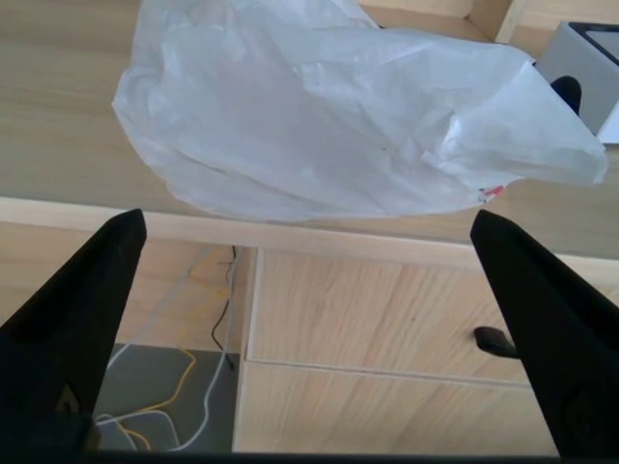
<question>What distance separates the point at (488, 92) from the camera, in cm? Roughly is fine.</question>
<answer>15 cm</answer>
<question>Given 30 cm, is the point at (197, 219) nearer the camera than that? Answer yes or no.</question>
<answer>Yes</answer>
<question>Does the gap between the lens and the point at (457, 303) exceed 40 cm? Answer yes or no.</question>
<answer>No</answer>
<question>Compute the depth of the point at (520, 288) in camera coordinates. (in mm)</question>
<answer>112 mm</answer>
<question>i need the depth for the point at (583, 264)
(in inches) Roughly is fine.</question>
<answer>11 in</answer>
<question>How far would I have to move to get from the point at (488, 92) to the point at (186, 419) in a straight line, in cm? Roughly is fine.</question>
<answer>115 cm</answer>
